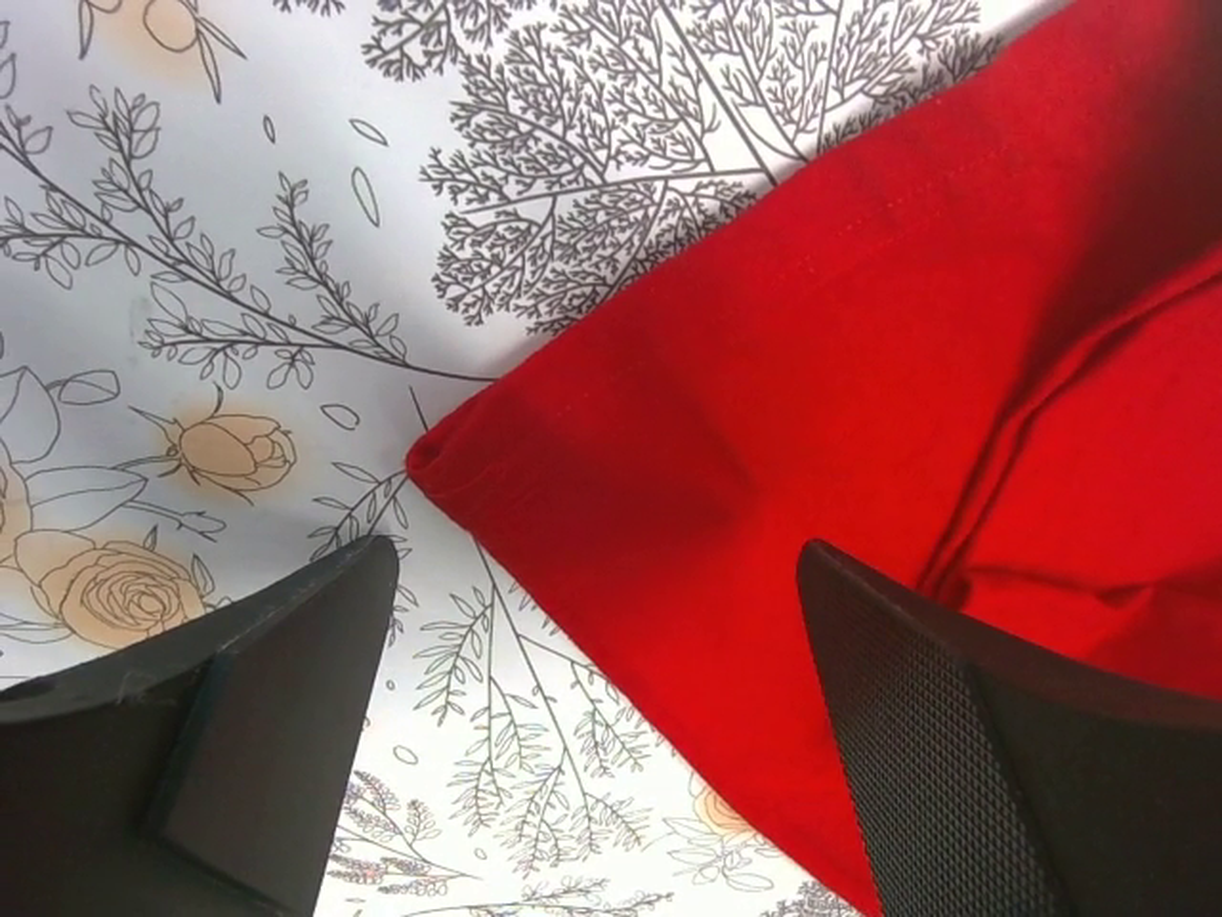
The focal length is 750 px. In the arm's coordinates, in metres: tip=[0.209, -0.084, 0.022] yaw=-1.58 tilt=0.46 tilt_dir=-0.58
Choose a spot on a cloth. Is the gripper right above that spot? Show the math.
Cloth: at (940, 363)
Where the gripper would land: (579, 533)
Offset right in the image: about 0.078 m
Offset up in the image: about 0.032 m
Image right, in the arm's axes = (cos(yaw), sin(yaw)) = (cos(-1.58), sin(-1.58)) = (-0.009, -1.000)
Image up, in the arm's axes = (-sin(yaw), cos(yaw)) = (1.000, -0.009)
Move = offset right * image right + offset up * image up = 0.078 * (-0.009, -1.000) + 0.032 * (1.000, -0.009) = (0.031, -0.078) m
Goal = tip + move = (0.209, -0.084) + (0.031, -0.078) = (0.240, -0.162) m
Length of the move = sqrt(0.031^2 + (-0.078)^2) = 0.084 m
Lined up (within 0.02 m)? 0.084 >= 0.02, so no
